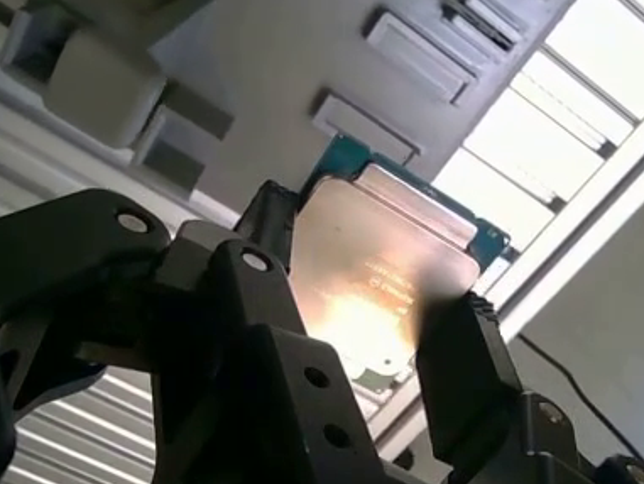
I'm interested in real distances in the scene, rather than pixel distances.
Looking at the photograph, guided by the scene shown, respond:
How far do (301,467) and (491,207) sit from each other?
331 mm

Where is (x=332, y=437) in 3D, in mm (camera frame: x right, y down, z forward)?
(1, 23, 78)

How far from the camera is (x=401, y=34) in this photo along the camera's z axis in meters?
0.326

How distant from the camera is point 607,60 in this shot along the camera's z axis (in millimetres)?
344

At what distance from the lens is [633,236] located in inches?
52.18

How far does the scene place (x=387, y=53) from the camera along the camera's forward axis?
0.330m

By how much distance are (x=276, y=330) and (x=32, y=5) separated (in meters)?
0.306

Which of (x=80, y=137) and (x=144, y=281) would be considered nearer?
(x=144, y=281)

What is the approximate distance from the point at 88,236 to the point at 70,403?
0.401 meters

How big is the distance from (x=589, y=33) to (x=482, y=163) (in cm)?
8.3

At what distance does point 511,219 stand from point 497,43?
11.1 centimetres

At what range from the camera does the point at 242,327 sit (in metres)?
0.092

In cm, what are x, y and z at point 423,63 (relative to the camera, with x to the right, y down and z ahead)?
(5.0, -8.7, 33.3)

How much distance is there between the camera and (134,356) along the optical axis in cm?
10.3

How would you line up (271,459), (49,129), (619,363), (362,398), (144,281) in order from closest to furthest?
(271,459), (144,281), (49,129), (362,398), (619,363)

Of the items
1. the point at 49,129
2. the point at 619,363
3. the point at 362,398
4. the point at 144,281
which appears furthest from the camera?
the point at 619,363

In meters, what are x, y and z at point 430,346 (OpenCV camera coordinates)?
(0.025, 0.024, 0.151)

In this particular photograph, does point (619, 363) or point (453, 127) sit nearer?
point (453, 127)

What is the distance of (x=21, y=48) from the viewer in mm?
310

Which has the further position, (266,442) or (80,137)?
(80,137)

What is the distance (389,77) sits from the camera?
0.342 metres

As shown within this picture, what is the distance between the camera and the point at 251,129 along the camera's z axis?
358 mm

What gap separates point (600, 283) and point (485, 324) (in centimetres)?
135.7
